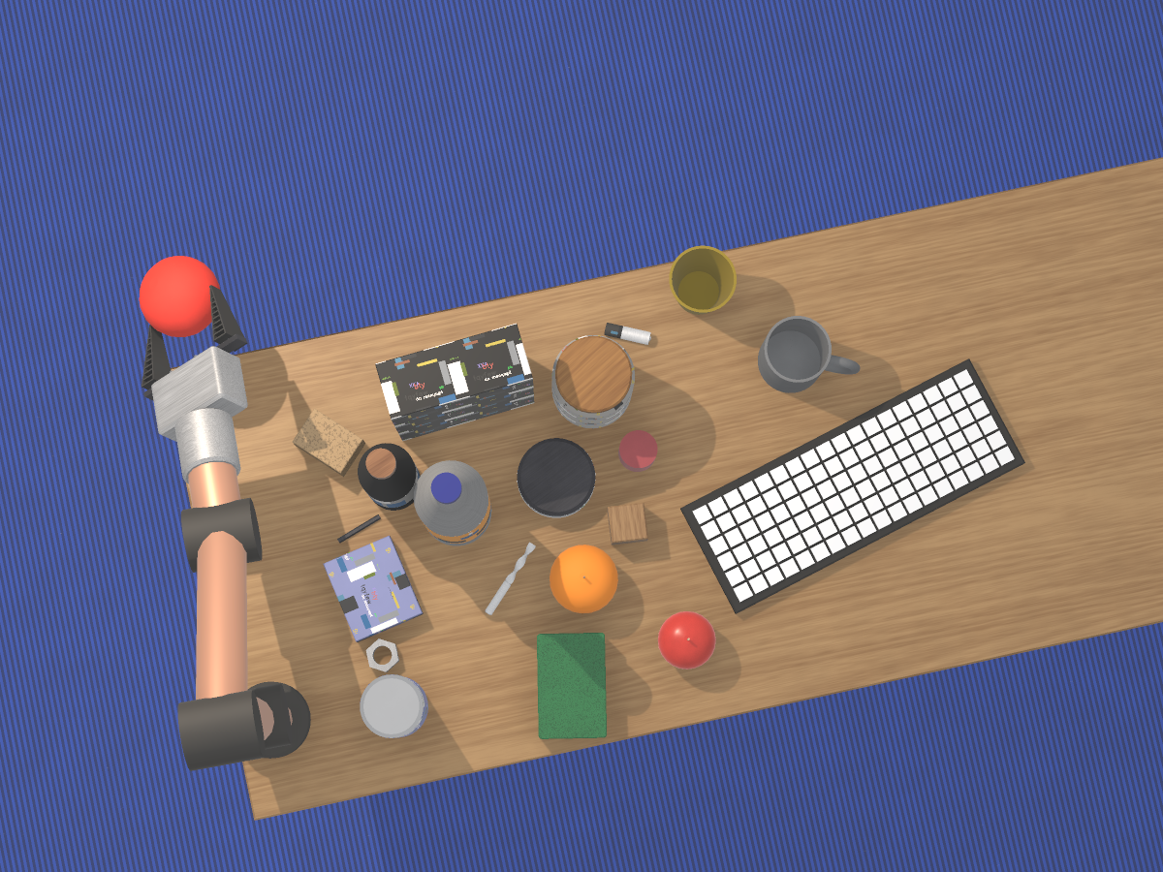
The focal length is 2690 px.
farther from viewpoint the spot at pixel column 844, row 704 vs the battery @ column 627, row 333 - the spot at pixel column 844, row 704
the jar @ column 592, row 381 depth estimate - 2.82 m
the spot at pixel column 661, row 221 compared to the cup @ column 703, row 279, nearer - the cup @ column 703, row 279
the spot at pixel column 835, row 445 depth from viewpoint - 2.94 m
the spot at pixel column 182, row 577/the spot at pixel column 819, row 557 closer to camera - the spot at pixel column 819, row 557
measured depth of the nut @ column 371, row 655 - 2.91 m
